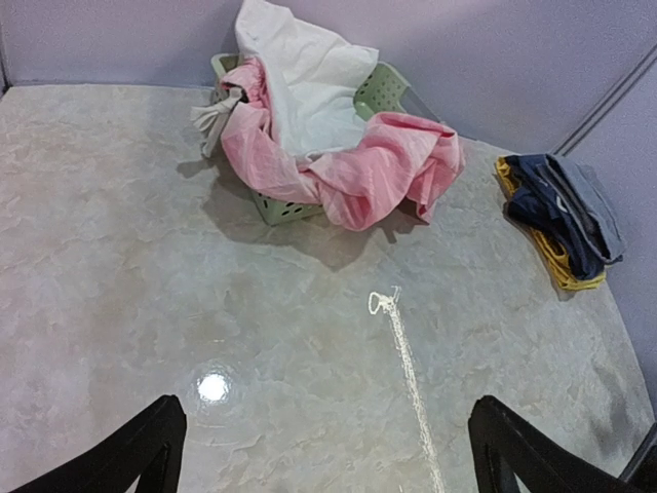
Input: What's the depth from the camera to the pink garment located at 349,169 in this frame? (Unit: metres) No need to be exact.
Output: about 0.29 m
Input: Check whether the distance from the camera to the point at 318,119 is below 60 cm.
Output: yep
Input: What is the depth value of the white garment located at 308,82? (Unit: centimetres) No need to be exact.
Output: about 44 cm
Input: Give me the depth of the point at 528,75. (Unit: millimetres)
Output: about 554 mm
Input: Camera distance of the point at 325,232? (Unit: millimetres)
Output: about 382 mm
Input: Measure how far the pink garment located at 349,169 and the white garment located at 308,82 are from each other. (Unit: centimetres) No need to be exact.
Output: about 22 cm
